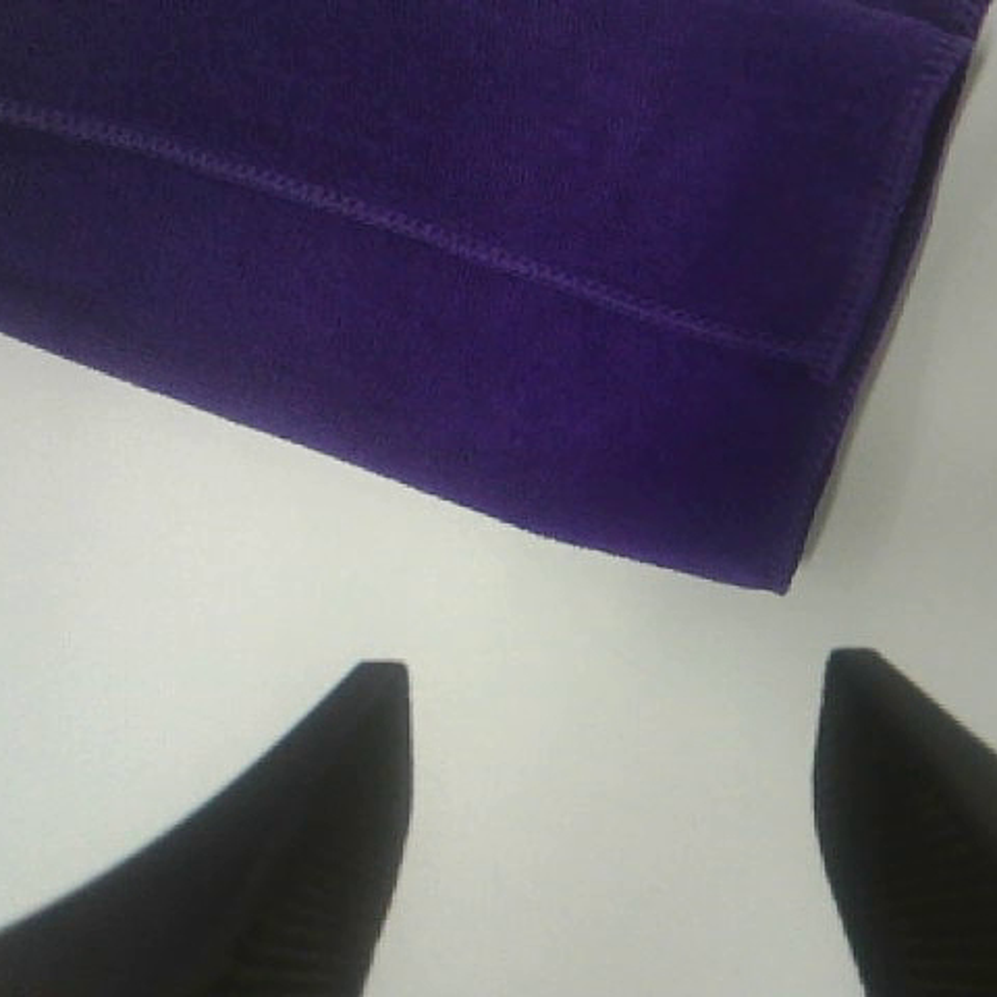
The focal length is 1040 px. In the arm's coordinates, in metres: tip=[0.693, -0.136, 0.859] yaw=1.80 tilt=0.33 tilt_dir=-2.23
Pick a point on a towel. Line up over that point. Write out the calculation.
Towel: pixel (549, 260)
Where the gripper would land: (699, 558)
Gap right in the image ≈ -0.032 m
Gap up in the image ≈ 0.062 m
Image right, in the arm's axes = (cos(yaw), sin(yaw)) = (cos(1.80), sin(1.80)) = (-0.227, 0.974)
Image up, in the arm's axes = (-sin(yaw), cos(yaw)) = (-0.974, -0.227)
Move = gap right × image right + gap up × image up = -0.032 × (-0.227, 0.974) + 0.062 × (-0.974, -0.227) = (-0.053, -0.045) m
New position = tip + move = (0.693, -0.136) + (-0.053, -0.045) = (0.640, -0.181) m
Distance to move = √((-0.053)² + (-0.045)²) = 0.070 m
Lined up to begin with (within 0.02 m)? 0.070 ≥ 0.02, so no
